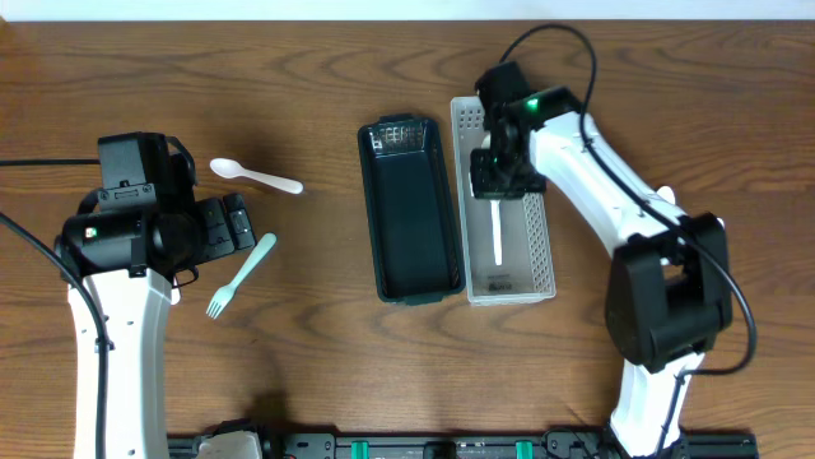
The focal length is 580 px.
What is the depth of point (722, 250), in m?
0.484
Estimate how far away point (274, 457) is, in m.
0.716
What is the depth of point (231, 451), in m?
0.628
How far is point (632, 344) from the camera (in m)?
0.522
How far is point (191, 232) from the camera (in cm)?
58.6
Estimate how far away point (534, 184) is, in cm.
80.1
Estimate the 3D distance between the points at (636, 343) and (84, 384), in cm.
44.3
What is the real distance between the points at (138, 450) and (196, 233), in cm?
25.2
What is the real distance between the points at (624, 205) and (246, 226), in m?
0.403
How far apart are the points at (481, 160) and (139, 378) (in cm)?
52.6
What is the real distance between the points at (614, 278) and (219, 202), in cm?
41.5
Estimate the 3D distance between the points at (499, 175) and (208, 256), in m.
0.378
